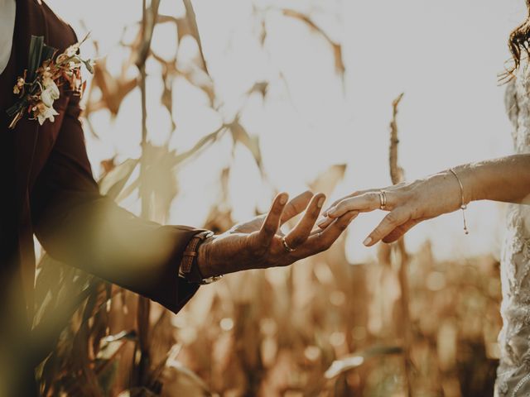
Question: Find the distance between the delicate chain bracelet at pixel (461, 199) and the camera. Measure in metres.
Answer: The camera is 1.09 m from the delicate chain bracelet at pixel (461, 199).

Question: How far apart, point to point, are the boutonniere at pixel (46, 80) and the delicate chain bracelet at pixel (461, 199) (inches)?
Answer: The distance is about 19 in.

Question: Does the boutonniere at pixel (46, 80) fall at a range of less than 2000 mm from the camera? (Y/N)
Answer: Y

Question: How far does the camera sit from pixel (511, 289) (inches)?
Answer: Approximately 46 in.

